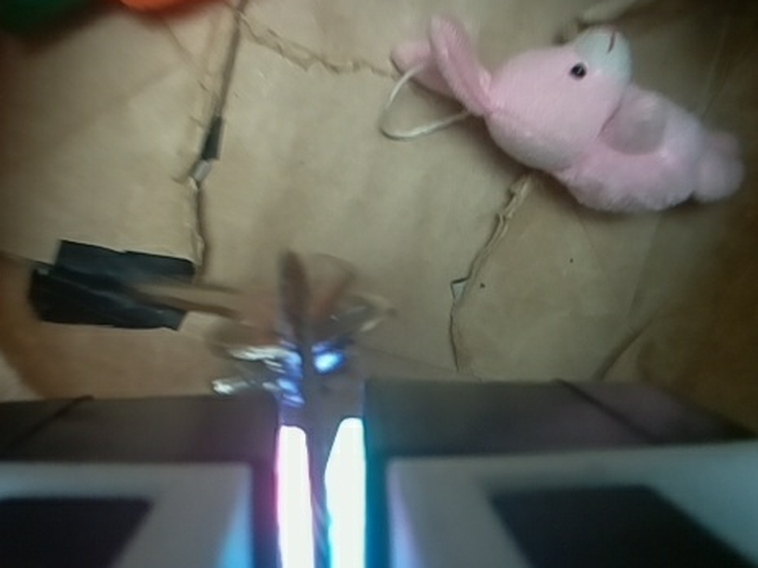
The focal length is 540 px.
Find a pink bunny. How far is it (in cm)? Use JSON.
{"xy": [564, 110], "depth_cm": 13.9}
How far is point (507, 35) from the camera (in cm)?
17.2
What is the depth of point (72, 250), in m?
0.183
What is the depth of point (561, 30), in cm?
17.1
